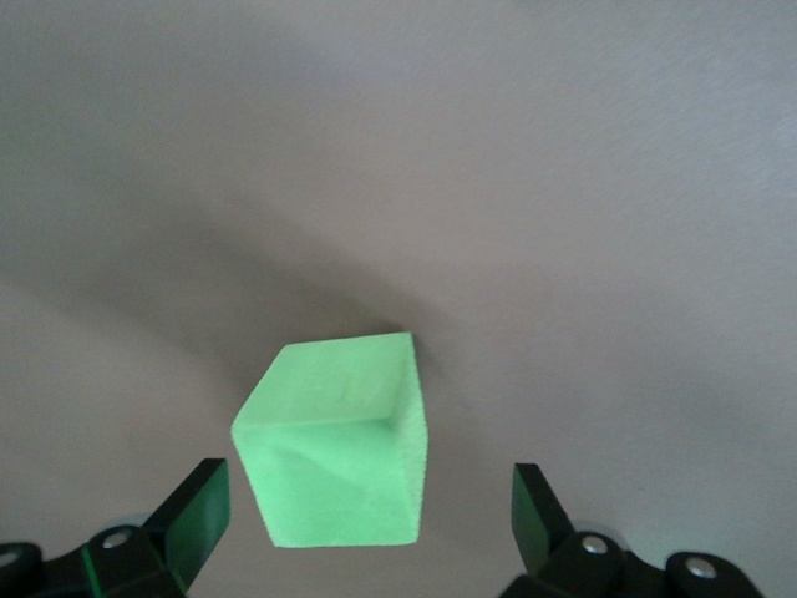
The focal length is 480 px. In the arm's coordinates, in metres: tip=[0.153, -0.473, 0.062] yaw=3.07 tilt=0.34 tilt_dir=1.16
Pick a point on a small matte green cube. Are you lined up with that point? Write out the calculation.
Small matte green cube: pixel (333, 445)
Going straight down, the gripper lands at: (372, 486)
Gap right in the image ~ -0.011 m
Gap up in the image ~ 0.019 m
Image right, in the arm's axes = (cos(yaw), sin(yaw)) = (cos(3.07), sin(3.07)) = (-0.997, 0.072)
Image up, in the arm's axes = (-sin(yaw), cos(yaw)) = (-0.072, -0.997)
Move = gap right * image right + gap up * image up = -0.011 * (-0.997, 0.072) + 0.019 * (-0.072, -0.997) = (0.010, -0.020) m
Goal = tip + move = (0.153, -0.473) + (0.010, -0.020) = (0.163, -0.493) m
Length of the move = sqrt(0.010**2 + (-0.020)**2) = 0.022 m
Lined up (within 0.02 m)? 0.022 >= 0.02, so no
